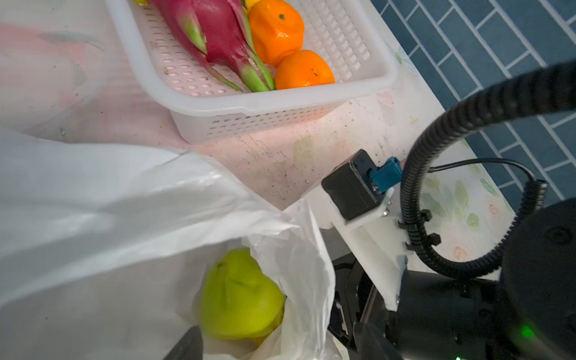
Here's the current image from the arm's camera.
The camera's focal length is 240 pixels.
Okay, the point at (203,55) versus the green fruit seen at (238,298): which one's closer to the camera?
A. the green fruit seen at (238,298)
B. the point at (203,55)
A

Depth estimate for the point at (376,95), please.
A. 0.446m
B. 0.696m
A

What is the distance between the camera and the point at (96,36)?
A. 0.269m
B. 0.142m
A

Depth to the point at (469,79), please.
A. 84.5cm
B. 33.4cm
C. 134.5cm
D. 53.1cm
D

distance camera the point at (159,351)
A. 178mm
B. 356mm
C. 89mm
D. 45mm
A

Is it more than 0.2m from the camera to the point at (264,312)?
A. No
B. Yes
A

